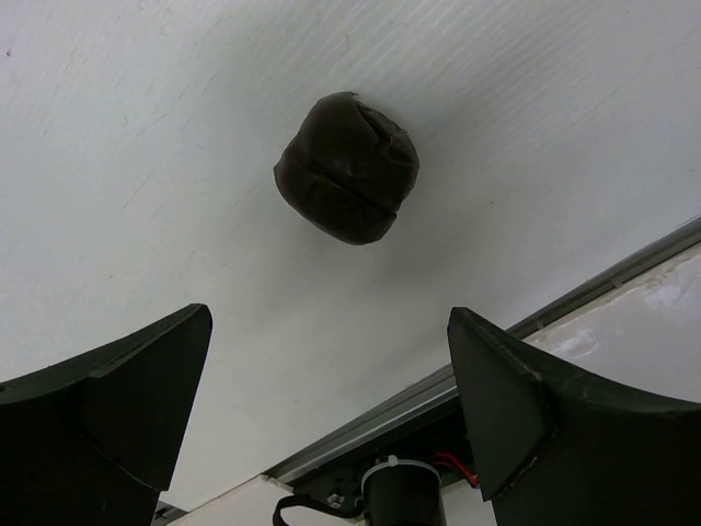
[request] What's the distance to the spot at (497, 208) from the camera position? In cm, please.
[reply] The depth is 22.6cm.
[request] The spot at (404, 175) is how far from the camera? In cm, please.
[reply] The depth is 16.7cm.
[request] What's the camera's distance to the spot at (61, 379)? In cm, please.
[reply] Close to 8.3cm.
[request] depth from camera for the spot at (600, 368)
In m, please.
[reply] It's roughly 0.292m from the lens.
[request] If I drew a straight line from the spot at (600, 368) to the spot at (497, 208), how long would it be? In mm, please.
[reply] Close to 153mm.
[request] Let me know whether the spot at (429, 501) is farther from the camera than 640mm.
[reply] no
